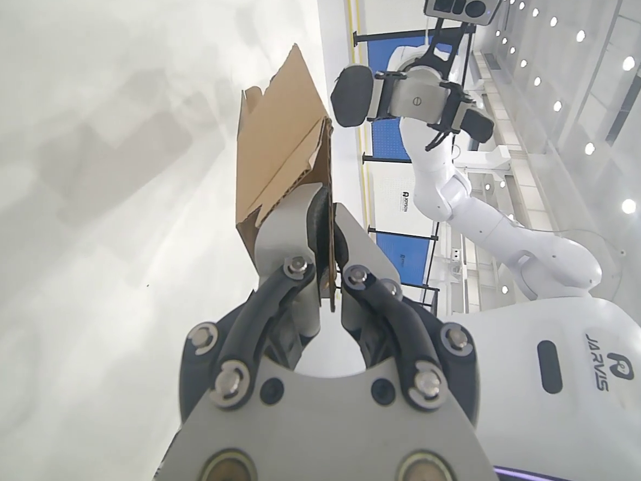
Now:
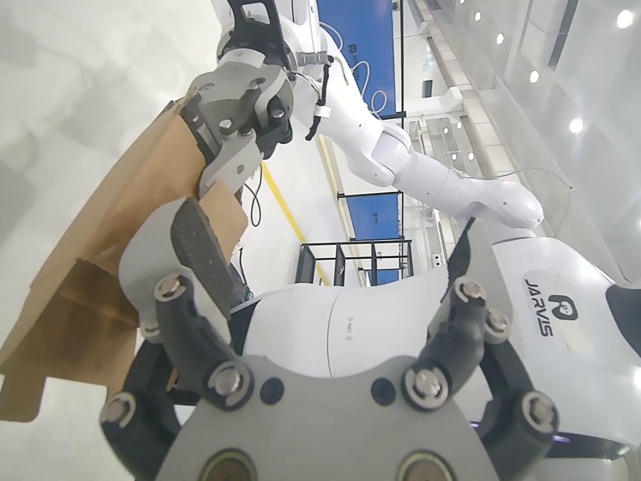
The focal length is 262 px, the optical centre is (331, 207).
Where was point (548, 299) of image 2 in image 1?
[606, 355]
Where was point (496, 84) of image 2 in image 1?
[548, 149]
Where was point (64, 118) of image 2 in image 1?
[207, 100]
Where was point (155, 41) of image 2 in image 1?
[276, 56]
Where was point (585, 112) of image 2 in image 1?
[639, 194]
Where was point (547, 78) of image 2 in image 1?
[603, 152]
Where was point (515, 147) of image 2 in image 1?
[561, 216]
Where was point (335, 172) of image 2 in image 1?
[370, 206]
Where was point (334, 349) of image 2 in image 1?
hidden
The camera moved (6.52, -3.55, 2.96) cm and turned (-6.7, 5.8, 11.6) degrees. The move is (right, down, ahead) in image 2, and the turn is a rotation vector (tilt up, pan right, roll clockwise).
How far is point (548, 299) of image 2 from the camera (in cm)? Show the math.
Same point in image 1: (606, 355)
Lens distortion: too large to triangulate
Depth by eye ≈ 30.9 cm
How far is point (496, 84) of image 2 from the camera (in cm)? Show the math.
Same point in image 1: (548, 149)
Lens distortion: too large to triangulate
Depth by eye ≈ 496.1 cm
